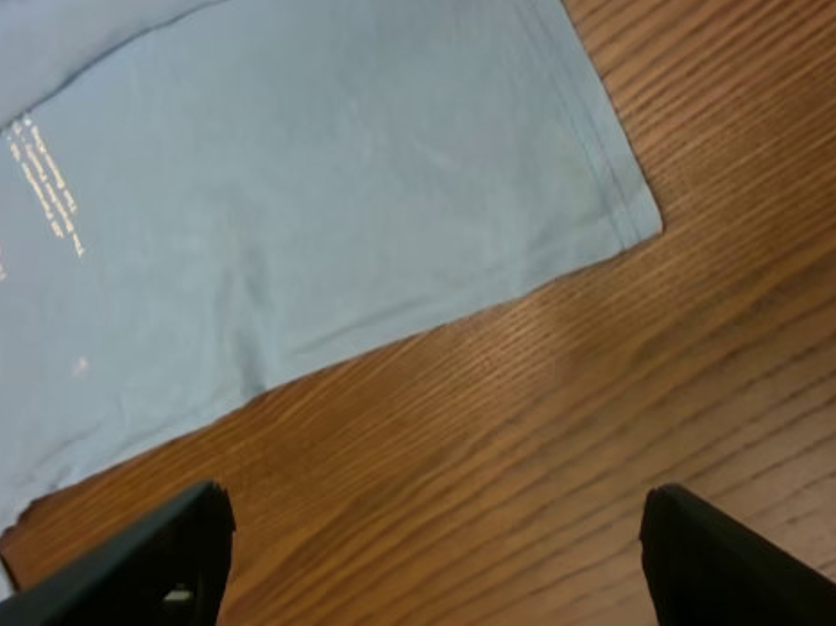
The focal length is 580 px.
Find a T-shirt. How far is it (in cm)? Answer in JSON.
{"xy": [335, 163], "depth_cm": 24.8}
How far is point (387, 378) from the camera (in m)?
0.257
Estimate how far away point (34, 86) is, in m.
0.295
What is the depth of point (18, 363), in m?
0.333
